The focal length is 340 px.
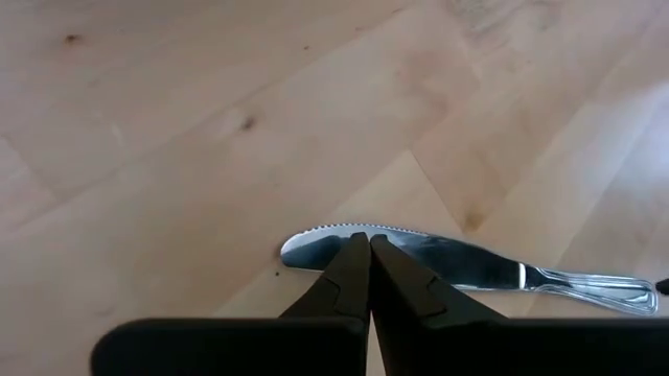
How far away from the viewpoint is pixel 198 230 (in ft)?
0.312

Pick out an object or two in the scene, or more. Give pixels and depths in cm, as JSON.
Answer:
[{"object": "table knife", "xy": [460, 265], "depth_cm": 13.3}]

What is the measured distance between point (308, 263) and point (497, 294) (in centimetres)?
8.9

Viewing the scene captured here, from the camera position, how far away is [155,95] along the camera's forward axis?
0.095 meters

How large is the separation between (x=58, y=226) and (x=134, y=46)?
52 millimetres

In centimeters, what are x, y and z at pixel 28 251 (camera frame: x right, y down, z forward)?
(-7.2, 1.4, 7.8)

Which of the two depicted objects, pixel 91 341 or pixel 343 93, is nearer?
pixel 91 341

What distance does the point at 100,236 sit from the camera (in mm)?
85

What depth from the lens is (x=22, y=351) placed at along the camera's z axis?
75mm

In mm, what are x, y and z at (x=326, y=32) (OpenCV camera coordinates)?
(-4, -58, 124)

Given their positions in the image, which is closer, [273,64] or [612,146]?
[273,64]

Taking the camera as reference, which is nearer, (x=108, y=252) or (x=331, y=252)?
(x=108, y=252)

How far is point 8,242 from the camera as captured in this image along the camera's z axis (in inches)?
3.03

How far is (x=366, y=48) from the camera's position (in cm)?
13.1

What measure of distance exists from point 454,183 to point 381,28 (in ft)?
0.228

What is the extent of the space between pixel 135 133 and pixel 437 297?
8.7 centimetres

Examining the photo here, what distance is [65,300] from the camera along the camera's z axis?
8.0cm

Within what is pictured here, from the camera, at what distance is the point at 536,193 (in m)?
0.164
